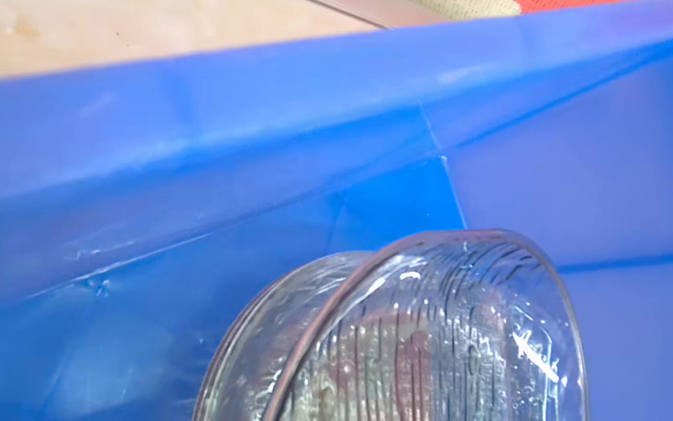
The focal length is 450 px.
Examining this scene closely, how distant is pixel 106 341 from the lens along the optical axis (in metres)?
0.119

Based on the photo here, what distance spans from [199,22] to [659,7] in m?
0.142

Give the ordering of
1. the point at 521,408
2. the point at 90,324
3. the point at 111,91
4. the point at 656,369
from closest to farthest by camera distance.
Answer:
the point at 111,91, the point at 90,324, the point at 521,408, the point at 656,369

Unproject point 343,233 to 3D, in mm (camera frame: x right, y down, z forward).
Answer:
(1, 9, 184)

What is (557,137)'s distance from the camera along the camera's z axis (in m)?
0.193

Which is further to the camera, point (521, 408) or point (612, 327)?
point (612, 327)

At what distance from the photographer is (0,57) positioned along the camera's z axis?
0.121 m

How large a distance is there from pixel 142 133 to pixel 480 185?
190mm

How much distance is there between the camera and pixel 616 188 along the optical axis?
0.605ft

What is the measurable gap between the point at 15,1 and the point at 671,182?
21.9cm

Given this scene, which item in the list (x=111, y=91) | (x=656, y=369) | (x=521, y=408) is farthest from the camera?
(x=656, y=369)

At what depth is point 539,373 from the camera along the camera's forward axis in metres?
0.172

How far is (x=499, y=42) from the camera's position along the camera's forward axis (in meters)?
0.094

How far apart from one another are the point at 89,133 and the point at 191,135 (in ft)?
0.038

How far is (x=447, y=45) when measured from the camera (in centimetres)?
8.5

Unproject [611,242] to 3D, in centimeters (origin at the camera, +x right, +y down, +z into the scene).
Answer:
(9.8, 1.2, 18.9)

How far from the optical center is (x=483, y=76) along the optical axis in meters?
0.090

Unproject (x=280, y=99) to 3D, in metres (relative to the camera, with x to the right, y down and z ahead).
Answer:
(-0.008, -0.014, 0.060)

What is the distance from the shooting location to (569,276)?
0.203 metres

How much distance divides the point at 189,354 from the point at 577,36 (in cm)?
12.7

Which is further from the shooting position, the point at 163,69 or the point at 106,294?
the point at 106,294

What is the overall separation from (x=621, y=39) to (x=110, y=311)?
0.150m

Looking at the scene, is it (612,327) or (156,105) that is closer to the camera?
(156,105)
